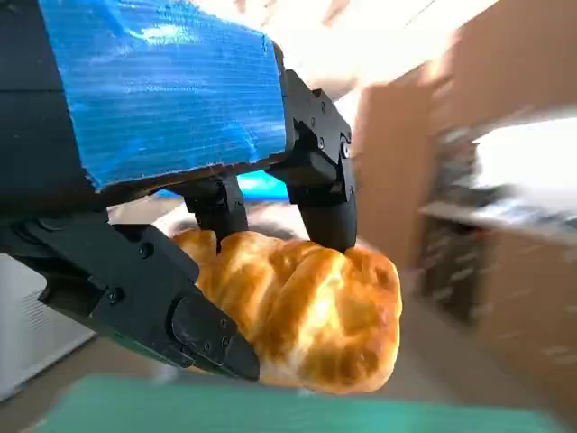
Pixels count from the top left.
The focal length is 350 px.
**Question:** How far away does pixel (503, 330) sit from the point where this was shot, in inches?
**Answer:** 85.8 in

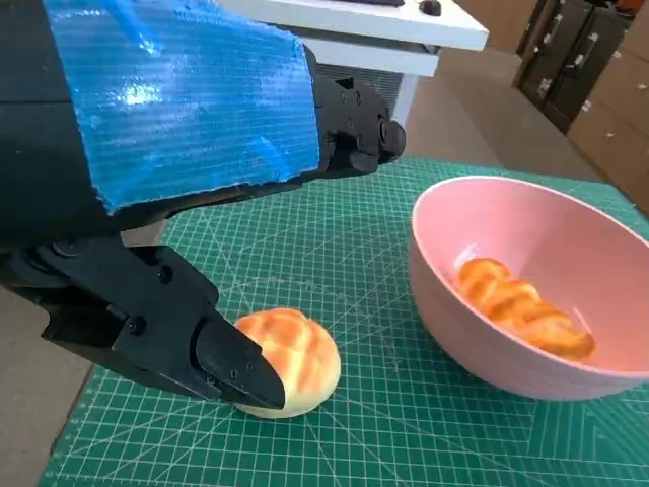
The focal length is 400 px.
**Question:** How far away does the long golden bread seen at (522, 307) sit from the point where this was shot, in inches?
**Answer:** 11.5 in

